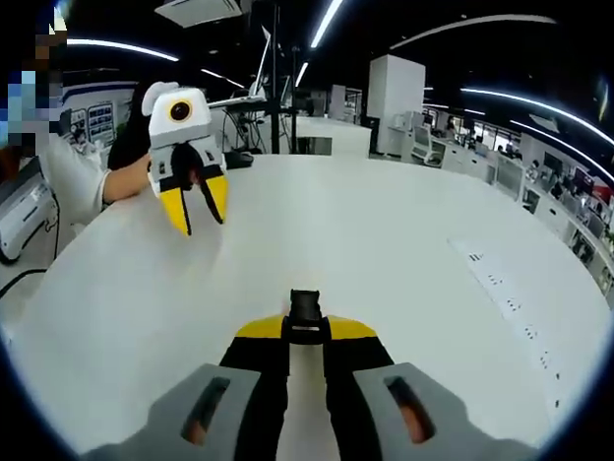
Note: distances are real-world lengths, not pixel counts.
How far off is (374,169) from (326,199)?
0.26m

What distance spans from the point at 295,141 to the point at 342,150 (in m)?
0.57

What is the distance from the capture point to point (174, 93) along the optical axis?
161 millimetres

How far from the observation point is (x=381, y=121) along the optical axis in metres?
4.01

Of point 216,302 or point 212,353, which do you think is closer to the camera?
point 212,353

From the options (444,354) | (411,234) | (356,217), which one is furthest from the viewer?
(356,217)

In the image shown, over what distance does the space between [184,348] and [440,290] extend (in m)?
0.22

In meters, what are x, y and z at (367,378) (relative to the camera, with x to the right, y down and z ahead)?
(0.020, 0.050, 0.055)

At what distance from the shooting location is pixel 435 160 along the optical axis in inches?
100.32

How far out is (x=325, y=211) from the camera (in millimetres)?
291

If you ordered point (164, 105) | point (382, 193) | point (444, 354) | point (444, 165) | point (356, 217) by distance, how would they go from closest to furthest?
point (444, 354) < point (164, 105) < point (356, 217) < point (382, 193) < point (444, 165)

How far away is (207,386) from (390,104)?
16.574 ft

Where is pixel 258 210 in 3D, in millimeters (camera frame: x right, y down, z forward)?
(-68, -28, 284)

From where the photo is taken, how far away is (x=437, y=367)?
10.1 centimetres

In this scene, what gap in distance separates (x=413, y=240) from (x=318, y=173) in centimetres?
26.8

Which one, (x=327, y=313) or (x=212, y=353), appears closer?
(x=212, y=353)

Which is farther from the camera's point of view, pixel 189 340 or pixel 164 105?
pixel 164 105

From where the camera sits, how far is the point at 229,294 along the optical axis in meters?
0.16

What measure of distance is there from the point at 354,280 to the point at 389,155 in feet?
15.72

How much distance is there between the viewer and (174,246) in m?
0.20

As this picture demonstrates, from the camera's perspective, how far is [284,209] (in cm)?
29.0

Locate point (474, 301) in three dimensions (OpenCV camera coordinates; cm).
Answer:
(16.7, 7.2, 14.7)

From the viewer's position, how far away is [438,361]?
0.346ft
